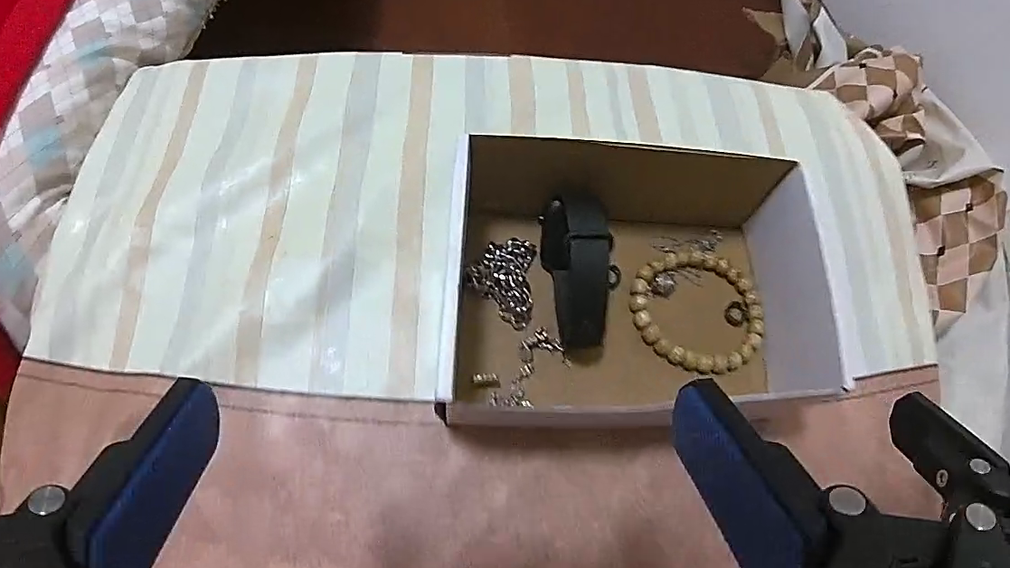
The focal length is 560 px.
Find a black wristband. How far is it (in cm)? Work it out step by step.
Location: (576, 241)
Opposite edges: (575, 193), (575, 349)
Span in pixels = 349 - 193 = 156 px
Actual span ~ 7.3 cm
Distance from the camera = focal length * actual span / span in pixels = 560 * 7.3 / 156 = 26.2 cm
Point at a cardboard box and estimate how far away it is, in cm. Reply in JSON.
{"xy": [656, 192], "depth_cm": 27.0}
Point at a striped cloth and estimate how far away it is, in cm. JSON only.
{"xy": [259, 224], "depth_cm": 29.9}
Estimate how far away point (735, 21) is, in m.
1.033
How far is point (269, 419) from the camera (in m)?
0.250
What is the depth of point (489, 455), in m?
0.243
